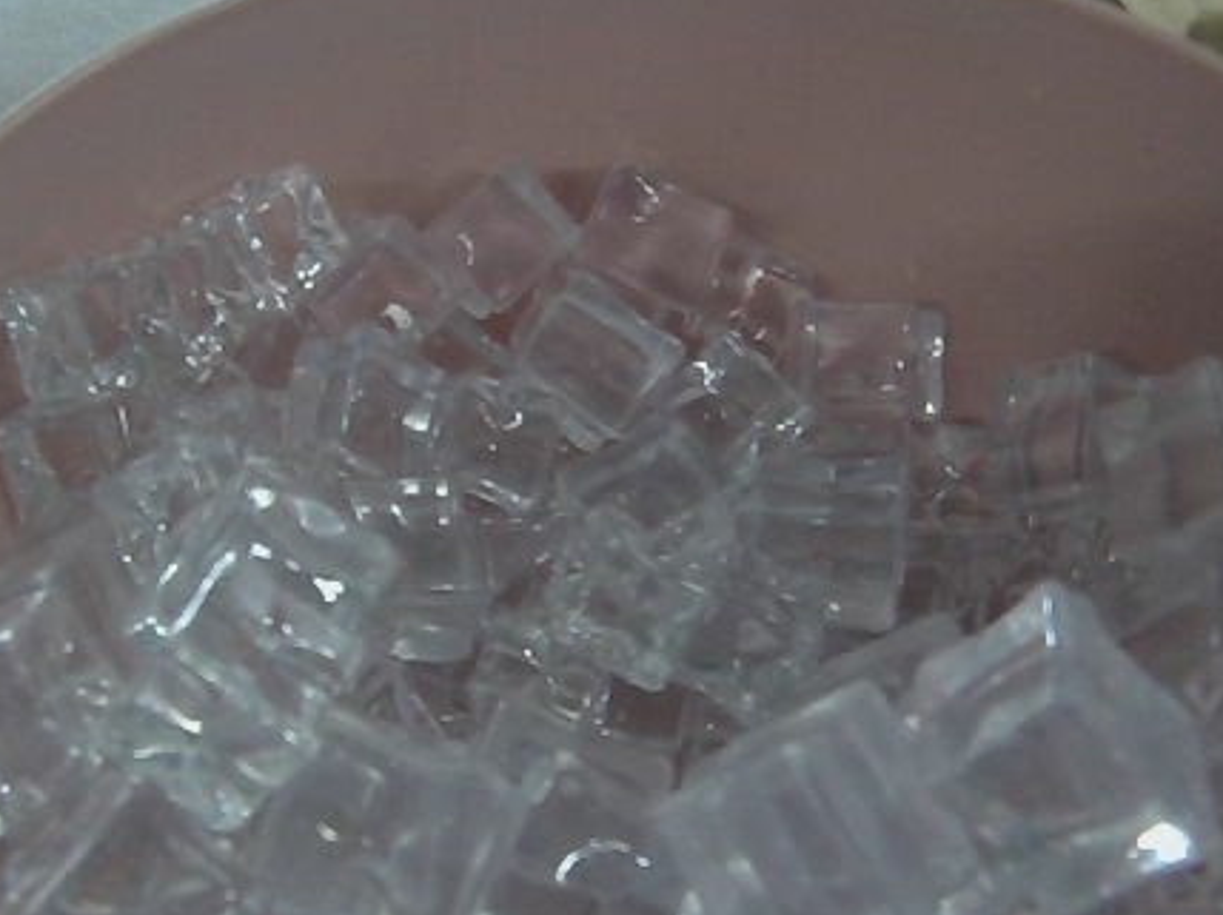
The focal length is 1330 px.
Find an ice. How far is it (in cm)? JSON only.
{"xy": [1056, 748], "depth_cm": 13.7}
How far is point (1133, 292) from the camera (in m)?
0.20
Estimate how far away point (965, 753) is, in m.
0.14
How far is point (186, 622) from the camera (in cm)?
15.4
